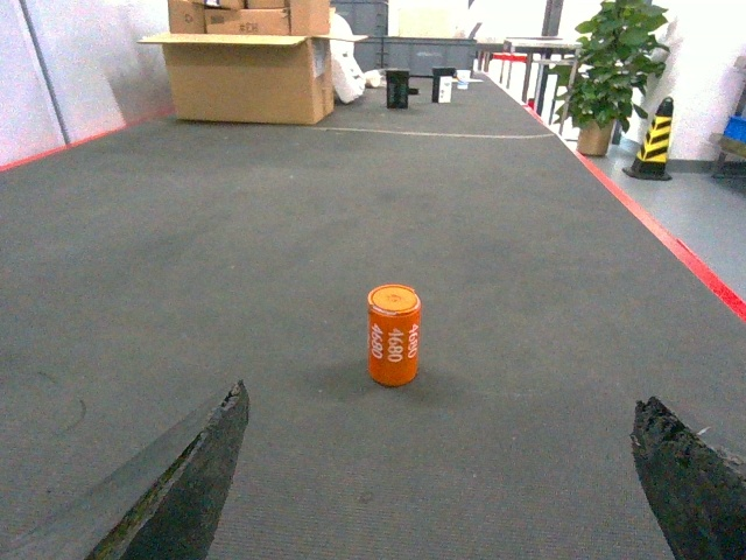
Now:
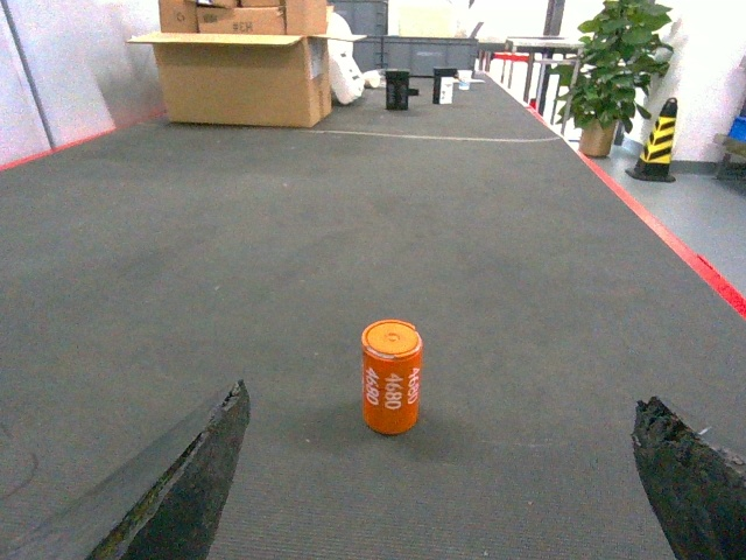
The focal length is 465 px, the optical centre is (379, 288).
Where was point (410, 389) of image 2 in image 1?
[410, 343]
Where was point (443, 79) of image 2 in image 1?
[442, 79]
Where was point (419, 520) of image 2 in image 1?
[417, 451]
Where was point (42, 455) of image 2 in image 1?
[89, 401]
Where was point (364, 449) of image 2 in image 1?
[369, 397]
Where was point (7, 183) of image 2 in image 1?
[28, 176]
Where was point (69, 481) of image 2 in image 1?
[114, 421]
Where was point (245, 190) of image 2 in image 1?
[254, 182]
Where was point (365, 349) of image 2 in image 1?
[371, 308]
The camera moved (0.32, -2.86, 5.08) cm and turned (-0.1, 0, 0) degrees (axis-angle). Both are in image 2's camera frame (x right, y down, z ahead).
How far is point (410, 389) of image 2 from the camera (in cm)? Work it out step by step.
Same point in image 1: (410, 343)
Lens distortion: small
Corrected for the turn = (410, 343) rotated by (0.1, 0, 0) degrees = (410, 342)
Parallax in y = 342 - 389 = -47 px
Pixels from centre = 342 - 288 = 54 px
Depth = (focal length · move down - pixels from centre · move ahead) / parallax = (465 · (-2.86) - 54 · 5.08) / (-47) = (-1329.9 - 274.32) / (-47) = -1604.22 / (-47) = 34.1 cm
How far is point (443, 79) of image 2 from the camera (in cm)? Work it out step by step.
Same point in image 1: (442, 79)
Lens distortion: small
Corrected for the turn = (442, 79) rotated by (0.1, 0, 0) degrees = (442, 78)
Parallax in x = 442 - 443 = -1 px, too small to triangulate
Estimated depth ≈ 183.7 cm
